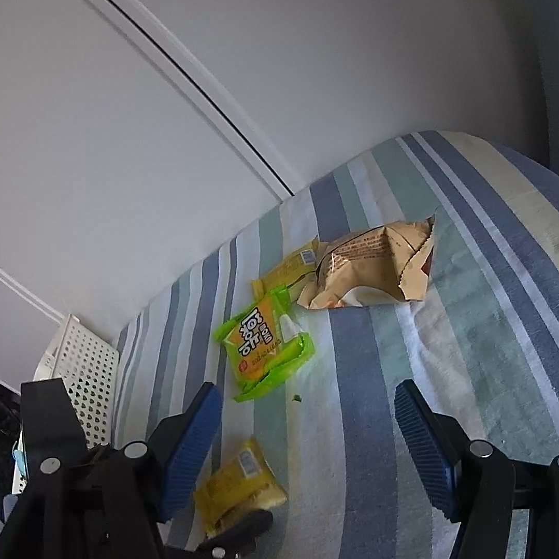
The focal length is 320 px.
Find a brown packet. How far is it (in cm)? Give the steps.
Pixel: (382, 264)
Edges: (363, 232), (370, 304)
Apparent span = sqrt((370 - 363)**2 + (304 - 232)**2) = 72 px
Physical span ~ 5.1 cm
Depth = focal length * physical span / apparent span = 320 * 5.1 / 72 = 22.7 cm
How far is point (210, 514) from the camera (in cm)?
17.6
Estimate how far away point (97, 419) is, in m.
0.329
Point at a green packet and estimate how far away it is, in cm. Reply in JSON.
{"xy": [264, 344], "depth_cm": 23.1}
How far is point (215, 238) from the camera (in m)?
0.403
